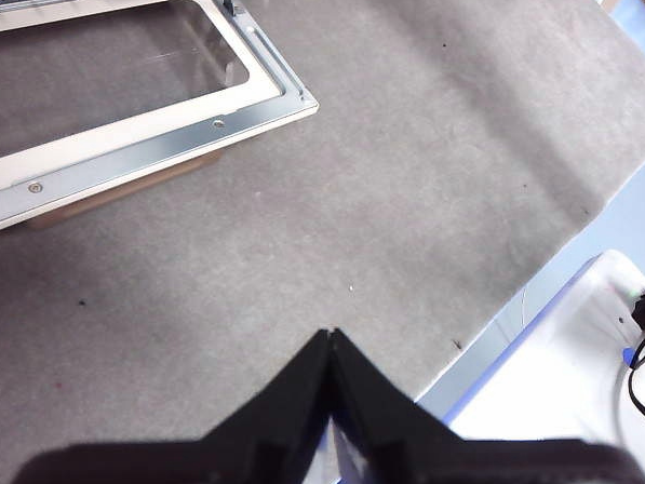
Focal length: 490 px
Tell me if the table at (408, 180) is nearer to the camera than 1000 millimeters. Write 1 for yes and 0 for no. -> 1
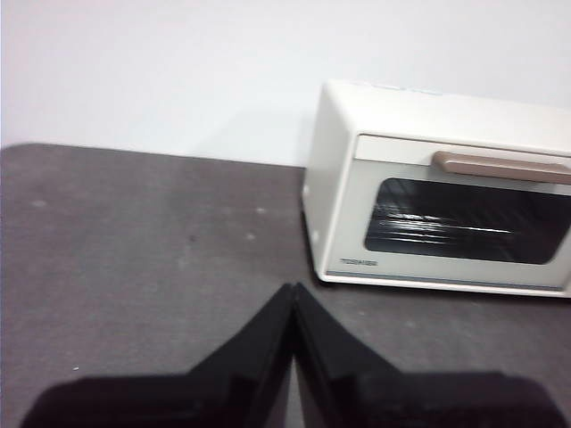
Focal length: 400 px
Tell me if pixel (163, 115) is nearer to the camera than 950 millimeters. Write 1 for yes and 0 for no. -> 1
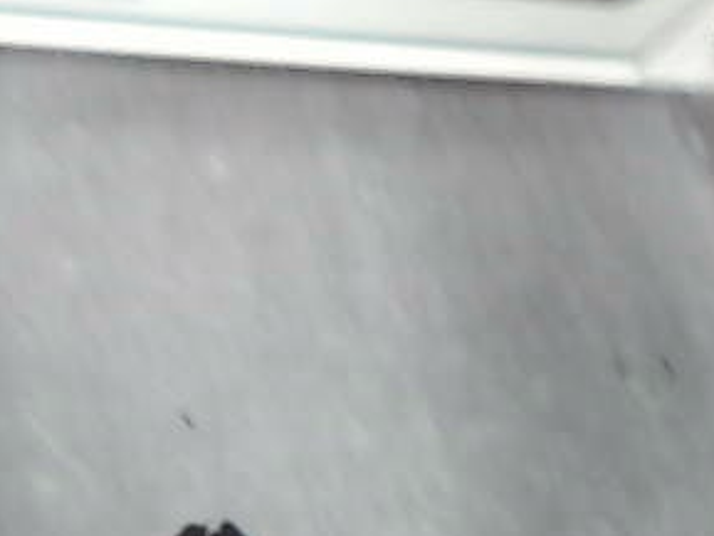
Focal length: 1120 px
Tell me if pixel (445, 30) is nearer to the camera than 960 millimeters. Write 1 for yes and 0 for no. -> 1
